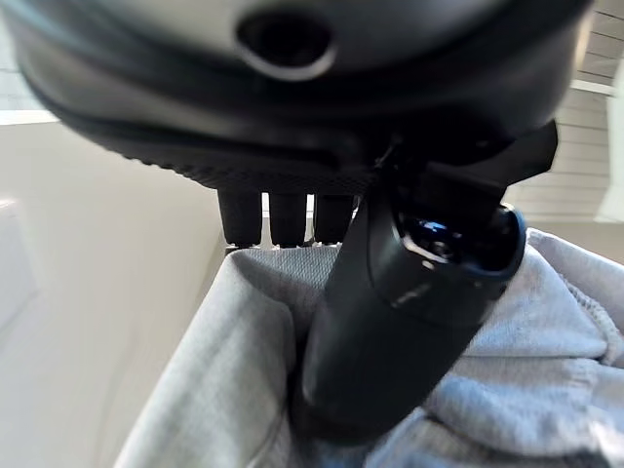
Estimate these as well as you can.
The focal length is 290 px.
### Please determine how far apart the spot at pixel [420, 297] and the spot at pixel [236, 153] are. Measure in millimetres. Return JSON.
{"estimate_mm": 55}

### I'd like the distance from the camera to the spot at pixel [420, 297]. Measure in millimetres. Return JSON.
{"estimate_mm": 72}

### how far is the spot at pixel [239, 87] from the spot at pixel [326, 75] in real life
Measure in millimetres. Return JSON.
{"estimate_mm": 15}

